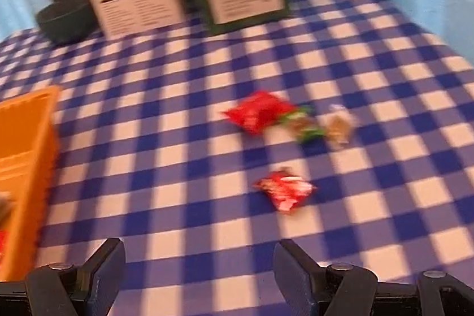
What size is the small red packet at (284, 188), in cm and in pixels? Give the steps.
Physical span ≈ 3.2 cm
Edges: (270, 201), (299, 175)
Span in pixels = √((299 − 270)² + (201 − 175)²) = 39 px
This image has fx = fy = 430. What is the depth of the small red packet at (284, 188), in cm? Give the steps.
Distance = focal length × physical span / span in pixels = 430 × 3.2 / 39 = 35.3 cm
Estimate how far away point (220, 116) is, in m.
0.45
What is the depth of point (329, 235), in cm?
31.0
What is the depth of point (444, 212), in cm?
28.9
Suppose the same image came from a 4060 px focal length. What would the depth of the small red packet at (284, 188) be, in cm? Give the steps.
Distance = focal length × physical span / span in pixels = 4060 × 3.2 / 39 = 333.1 cm
